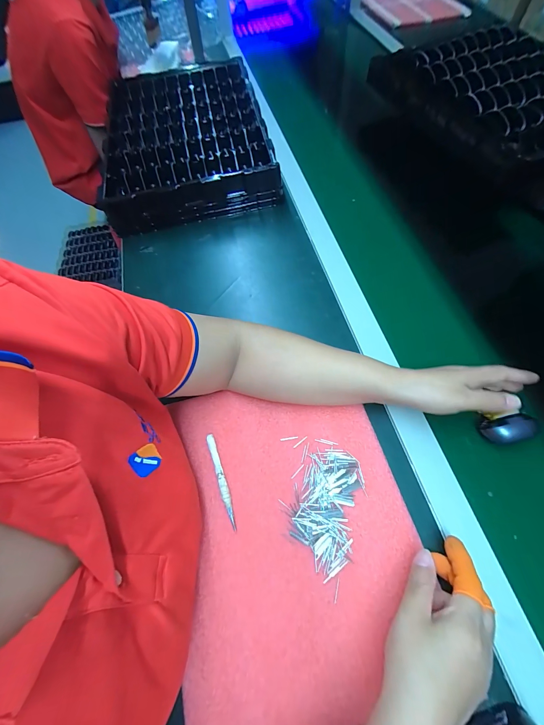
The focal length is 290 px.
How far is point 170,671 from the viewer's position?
0.216 m

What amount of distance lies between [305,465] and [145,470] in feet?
0.596

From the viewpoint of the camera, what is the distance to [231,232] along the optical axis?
0.565 m

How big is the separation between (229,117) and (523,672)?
0.964m

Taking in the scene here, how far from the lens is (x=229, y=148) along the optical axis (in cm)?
58.2

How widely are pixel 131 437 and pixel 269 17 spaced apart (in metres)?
1.660

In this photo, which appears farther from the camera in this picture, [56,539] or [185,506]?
[185,506]

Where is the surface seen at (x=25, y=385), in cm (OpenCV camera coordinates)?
(-14.0, 1.3, 16.4)

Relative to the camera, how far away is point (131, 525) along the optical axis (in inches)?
8.83

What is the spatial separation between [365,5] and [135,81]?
2.994 feet

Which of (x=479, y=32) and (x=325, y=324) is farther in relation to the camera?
(x=479, y=32)

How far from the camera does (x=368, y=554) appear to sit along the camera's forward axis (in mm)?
303

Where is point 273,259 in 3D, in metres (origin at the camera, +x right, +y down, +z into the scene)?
(0.003, -0.186, 0.523)

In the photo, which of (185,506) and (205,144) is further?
(205,144)

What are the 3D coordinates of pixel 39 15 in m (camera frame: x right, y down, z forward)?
(-0.518, -0.774, 0.642)

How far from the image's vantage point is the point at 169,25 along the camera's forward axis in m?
1.085

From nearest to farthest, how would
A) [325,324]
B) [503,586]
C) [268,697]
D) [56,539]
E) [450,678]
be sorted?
[56,539]
[450,678]
[268,697]
[503,586]
[325,324]

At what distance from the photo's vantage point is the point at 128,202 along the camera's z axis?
1.719 ft

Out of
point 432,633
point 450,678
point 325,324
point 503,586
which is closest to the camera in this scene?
point 450,678

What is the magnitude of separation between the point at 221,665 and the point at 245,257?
54.9cm

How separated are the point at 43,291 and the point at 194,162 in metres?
0.519

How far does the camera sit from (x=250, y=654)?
278 millimetres

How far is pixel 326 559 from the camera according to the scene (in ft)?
0.994
